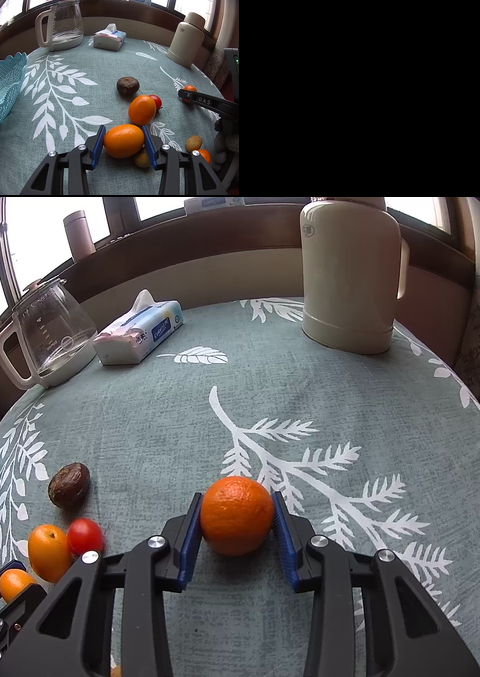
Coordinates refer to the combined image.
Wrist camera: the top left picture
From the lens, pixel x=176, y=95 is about 8.0 inches away.
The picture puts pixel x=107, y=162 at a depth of 4.0 inches.
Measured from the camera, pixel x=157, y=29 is 19.6 inches away.
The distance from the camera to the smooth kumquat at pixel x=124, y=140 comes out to 3.6 inches.
